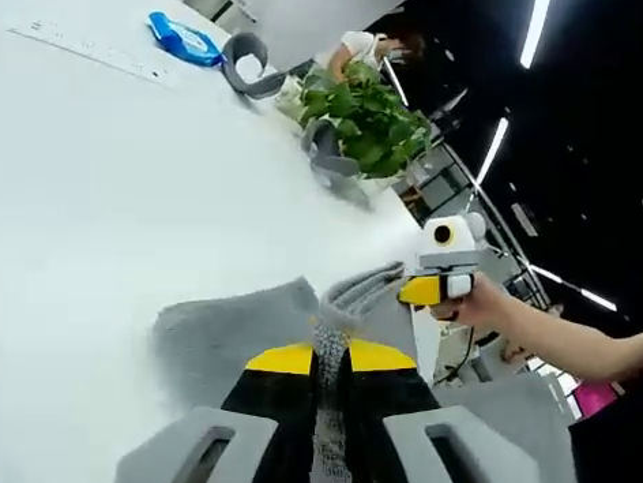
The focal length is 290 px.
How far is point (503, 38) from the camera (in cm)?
241.5
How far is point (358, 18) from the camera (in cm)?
309.8
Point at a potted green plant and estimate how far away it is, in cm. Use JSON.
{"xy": [383, 135], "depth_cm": 68.8}
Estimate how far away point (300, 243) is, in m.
0.376
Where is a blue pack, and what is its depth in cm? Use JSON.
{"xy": [180, 40], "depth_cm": 37.9}
